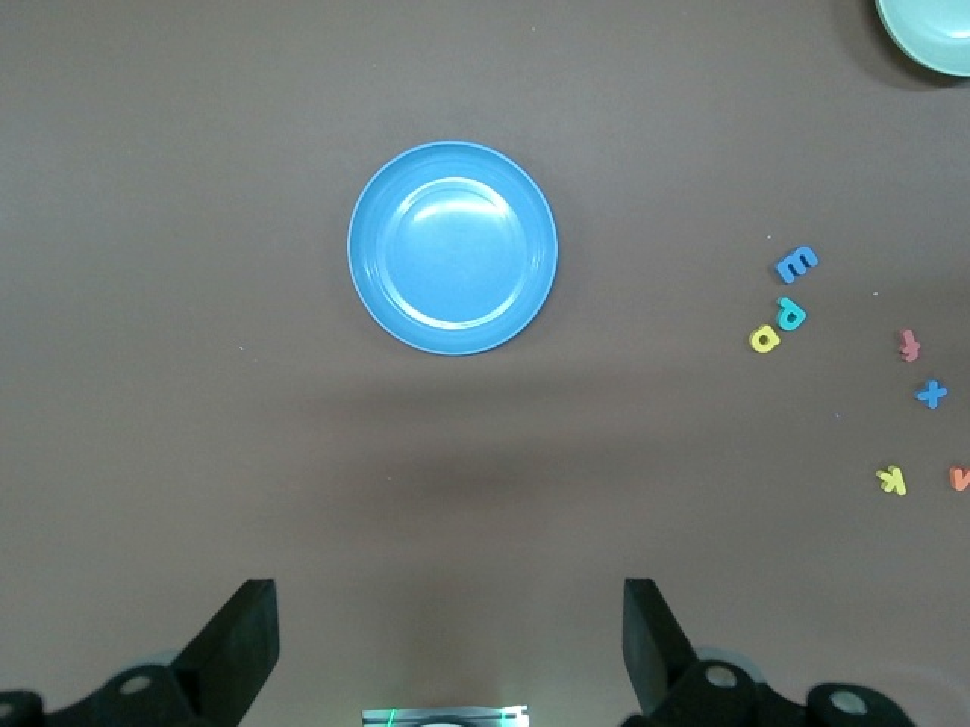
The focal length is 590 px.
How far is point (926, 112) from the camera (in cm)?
54.7
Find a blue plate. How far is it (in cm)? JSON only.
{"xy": [452, 250], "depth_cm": 56.5}
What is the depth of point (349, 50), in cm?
53.5
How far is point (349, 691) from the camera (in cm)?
67.4
